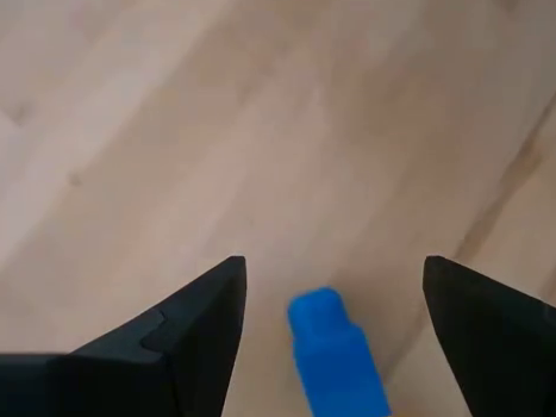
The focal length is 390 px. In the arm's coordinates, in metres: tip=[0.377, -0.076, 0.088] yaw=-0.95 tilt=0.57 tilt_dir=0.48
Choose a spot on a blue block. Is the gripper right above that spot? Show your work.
Blue block: at (331, 350)
Where the gripper would land: (300, 284)
Error right in the picture ≈ 0.010 m
Error up in the picture ≈ -0.028 m
Picture right, in the arm's axes = (cos(yaw), sin(yaw)) = (cos(-0.95), sin(-0.95)) = (0.582, -0.813)
Picture up, in the arm's axes = (-sin(yaw), cos(yaw)) = (0.813, 0.582)
Move = error right * picture right + error up * picture up = 0.010 * (0.582, -0.813) + (-0.028) * (0.813, 0.582) = (-0.017, -0.024) m
New position = tip + move = (0.377, -0.076) + (-0.017, -0.024) = (0.360, -0.100) m
Distance to move = sqrt((-0.017)^2 + (-0.024)^2) = 0.029 m
Lined up (within 0.02 m)? 0.029 >= 0.02, so no
